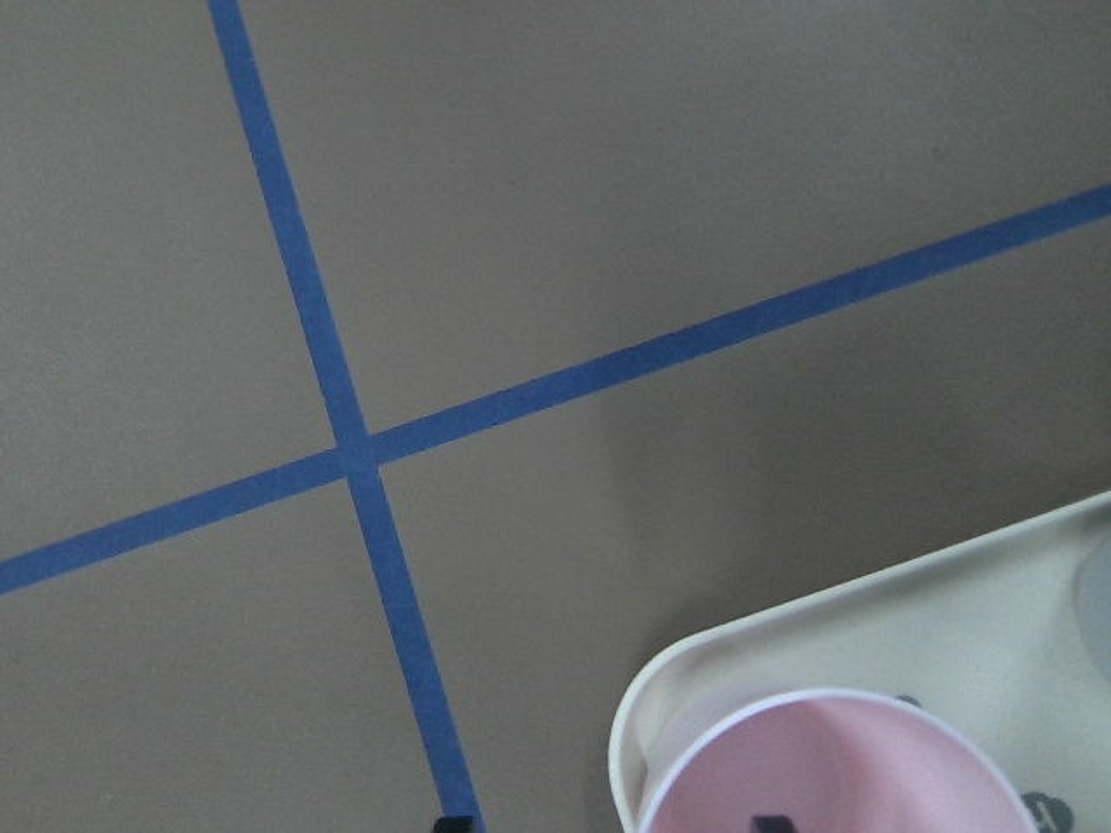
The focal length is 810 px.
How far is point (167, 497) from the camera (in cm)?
25.0
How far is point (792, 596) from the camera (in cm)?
23.8
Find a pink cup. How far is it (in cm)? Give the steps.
Position in the image: (835, 759)
Endpoints: (650, 760), (990, 760)
Span in the image = 990 - 650 = 340 px
Real span: about 9.6 cm
Distance from the camera = focal length * real span / span in the image = 810 * 9.6 / 340 = 22.9 cm
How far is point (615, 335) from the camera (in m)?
0.25
